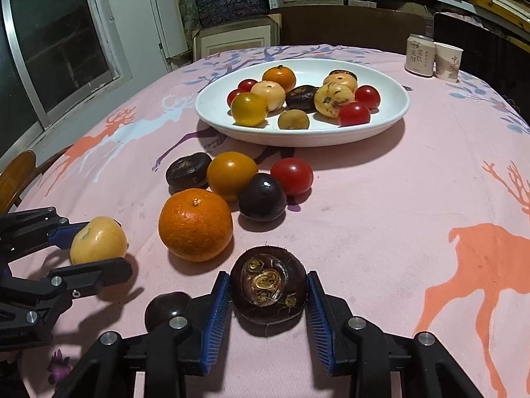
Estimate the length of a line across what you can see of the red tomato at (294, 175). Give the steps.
Real span ≈ 2.9 cm
Endpoints: (282, 159), (306, 191)
Apparent span = √((306 − 282)² + (191 − 159)²) = 40 px
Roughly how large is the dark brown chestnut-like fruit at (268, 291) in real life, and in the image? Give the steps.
Real span ≈ 3.9 cm
Endpoints: (266, 246), (271, 324)
Apparent span = √((271 − 266)² + (324 − 246)²) = 78 px
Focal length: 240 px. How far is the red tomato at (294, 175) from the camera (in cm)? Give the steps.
Depth = focal length × real span / apparent span = 240 × 2.9 / 40 = 17.4 cm
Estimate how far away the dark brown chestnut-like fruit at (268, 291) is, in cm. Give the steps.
Depth = focal length × real span / apparent span = 240 × 3.9 / 78 = 12.0 cm
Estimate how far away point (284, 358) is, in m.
0.107
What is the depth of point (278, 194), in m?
0.152
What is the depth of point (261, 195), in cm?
15.1
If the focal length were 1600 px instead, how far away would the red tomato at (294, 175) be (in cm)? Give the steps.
Depth = focal length × real span / apparent span = 1600 × 2.9 / 40 = 116.0 cm
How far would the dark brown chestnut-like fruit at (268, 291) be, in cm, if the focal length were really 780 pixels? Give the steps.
Depth = focal length × real span / apparent span = 780 × 3.9 / 78 = 39.0 cm
